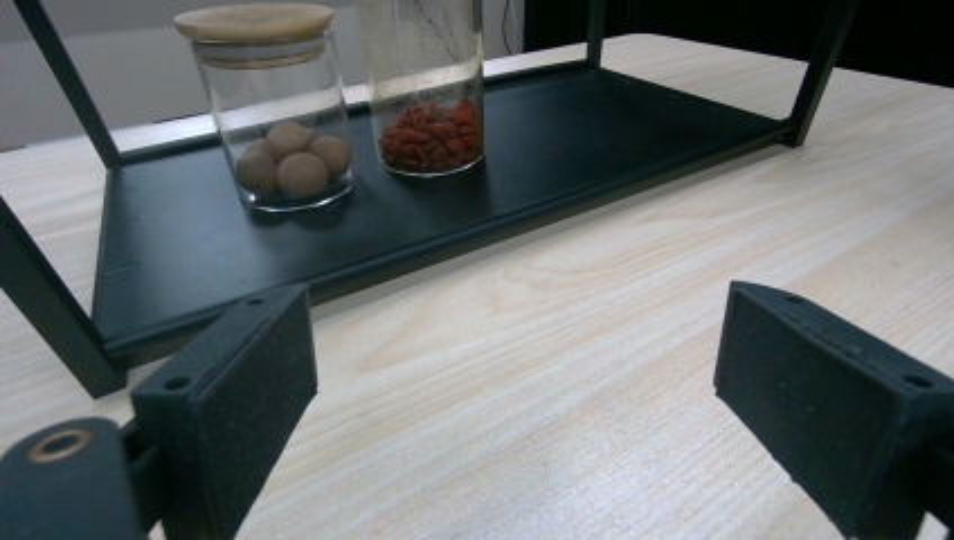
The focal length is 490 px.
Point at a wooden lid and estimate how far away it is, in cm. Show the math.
Position in the image: (253, 23)
Edge pixels: (176, 24), (329, 24)
Apparent size = 329 - 176 = 153 px
Physical size ≈ 6.2 cm
Distance from the camera = focal length * physical size / apparent size = 490 * 6.2 / 153 = 19.9 cm
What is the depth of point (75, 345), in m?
0.154
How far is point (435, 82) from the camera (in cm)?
24.9
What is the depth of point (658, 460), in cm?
14.0
